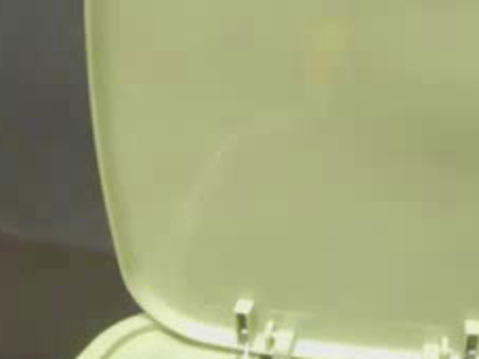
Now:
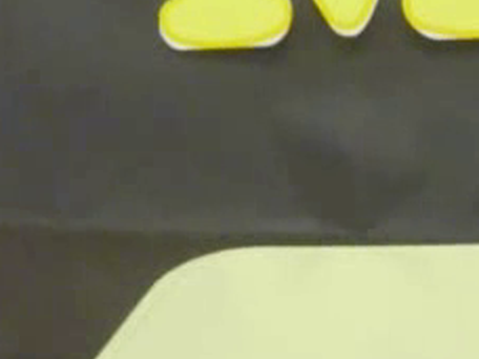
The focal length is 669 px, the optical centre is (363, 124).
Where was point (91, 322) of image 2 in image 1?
[53, 334]
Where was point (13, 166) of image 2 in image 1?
out of view
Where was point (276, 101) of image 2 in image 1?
hidden
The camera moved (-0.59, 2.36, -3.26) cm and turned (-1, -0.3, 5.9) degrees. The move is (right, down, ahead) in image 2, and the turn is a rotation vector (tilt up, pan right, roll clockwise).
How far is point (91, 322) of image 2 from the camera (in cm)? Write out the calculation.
Match in image 1: (53, 334)
Lens distortion: too large to triangulate
Depth by eye ≈ 57.3 cm
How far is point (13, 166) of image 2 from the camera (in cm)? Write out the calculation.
Match in image 1: out of view, so can't triangulate
Depth by eye ≈ 54.0 cm
